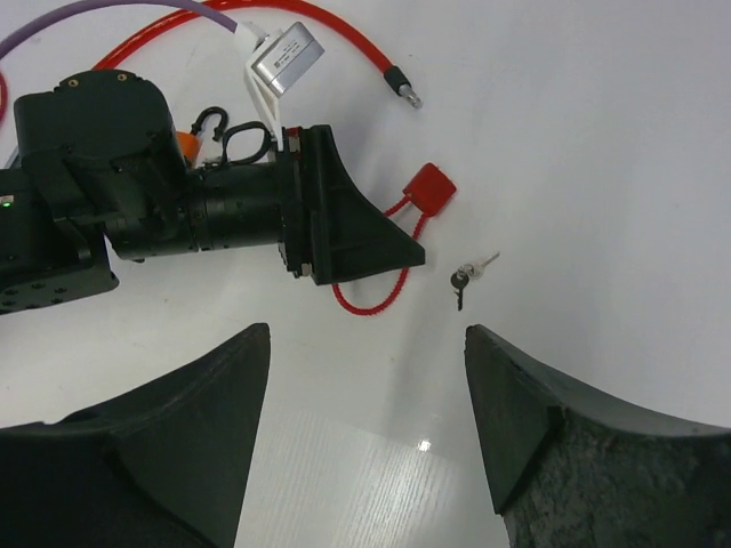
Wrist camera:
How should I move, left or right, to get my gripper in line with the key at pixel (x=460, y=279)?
Right.
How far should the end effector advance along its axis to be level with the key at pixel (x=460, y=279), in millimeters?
150 mm.
